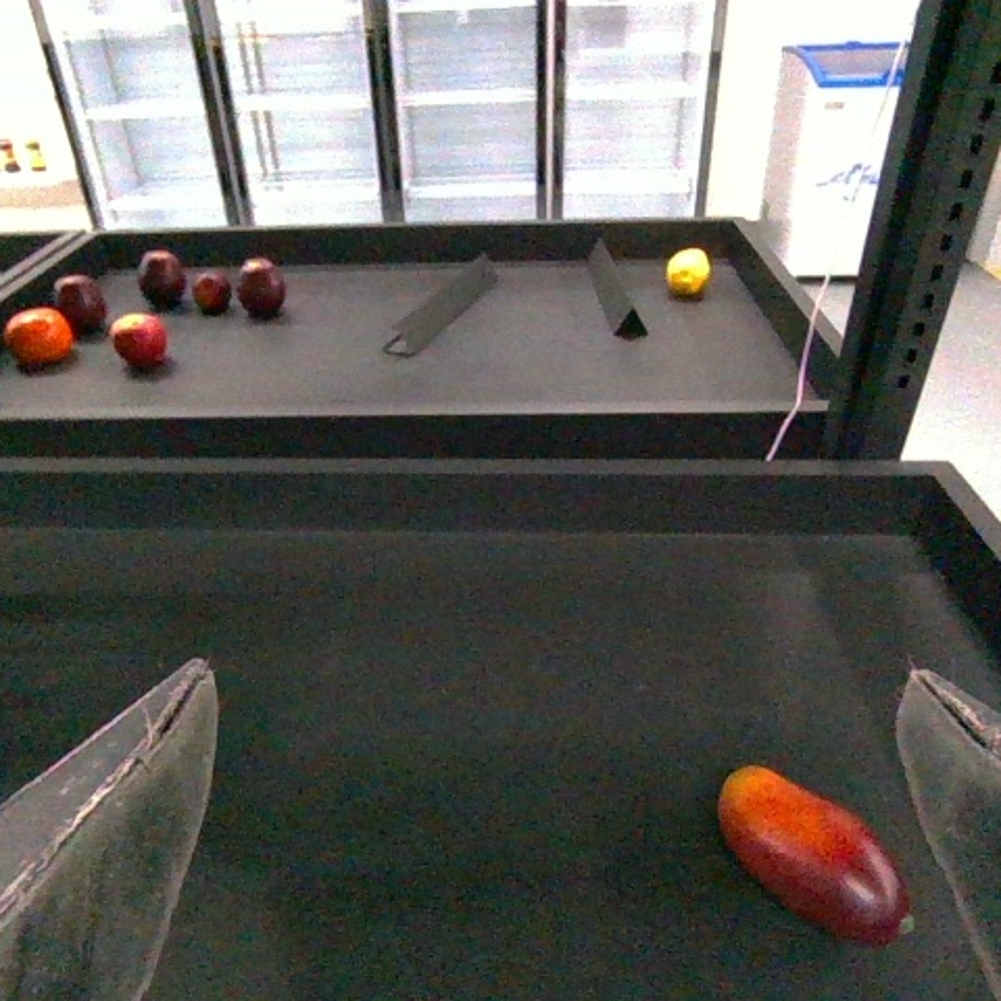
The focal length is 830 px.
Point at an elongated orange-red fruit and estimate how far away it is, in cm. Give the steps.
Pixel: (814, 856)
Edge pixels: (784, 906), (842, 805)
Apparent span = √((842 − 784)² + (906 − 805)²) = 116 px
Real span ≈ 6.8 cm
Distance = focal length × real span ÷ apparent span = 830 × 6.8 ÷ 116 = 48.7 cm
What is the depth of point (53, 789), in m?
0.07
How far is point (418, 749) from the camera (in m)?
0.60
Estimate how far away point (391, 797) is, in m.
0.56
